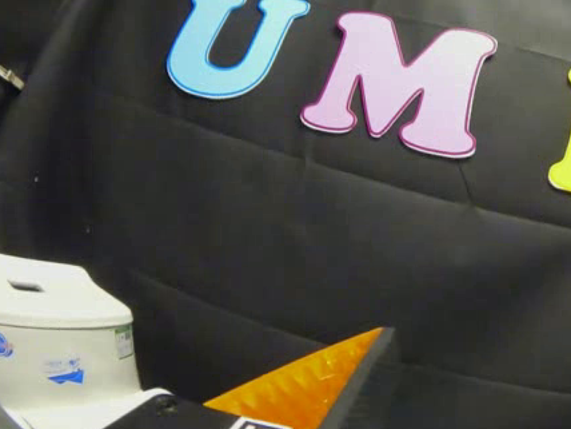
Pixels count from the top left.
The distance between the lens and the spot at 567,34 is 73.6 cm.
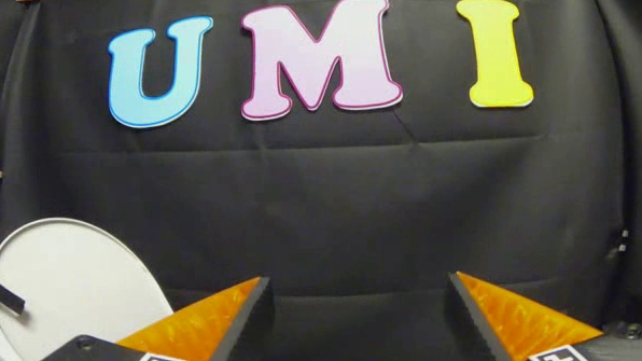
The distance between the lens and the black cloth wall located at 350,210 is 76.4 cm.
